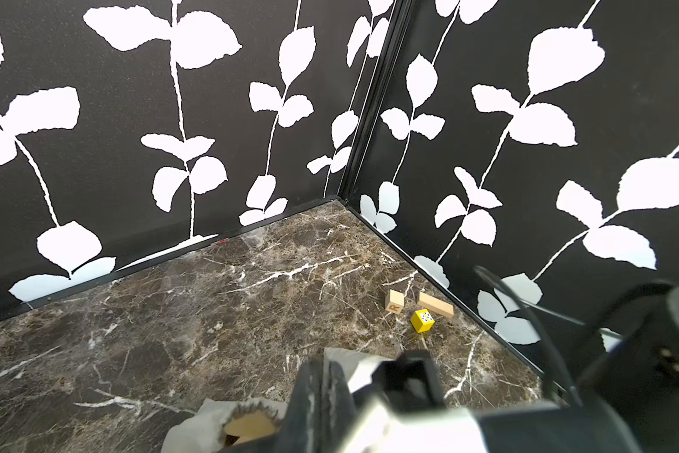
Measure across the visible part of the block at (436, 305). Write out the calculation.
Real size ≈ 7.8 cm
Edges: (418, 298), (453, 312)
Size in the image = sqrt((453 - 418)^2 + (312 - 298)^2) = 38 px
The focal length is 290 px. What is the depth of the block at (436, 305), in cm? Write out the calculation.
Distance from the camera = focal length * real size / size in the image = 290 * 7.8 / 38 = 59.5 cm
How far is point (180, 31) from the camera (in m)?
0.418
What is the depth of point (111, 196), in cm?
48.1
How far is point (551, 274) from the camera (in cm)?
58.9
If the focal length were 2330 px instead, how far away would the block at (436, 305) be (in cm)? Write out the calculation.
Distance from the camera = focal length * real size / size in the image = 2330 * 7.8 / 38 = 478.3 cm
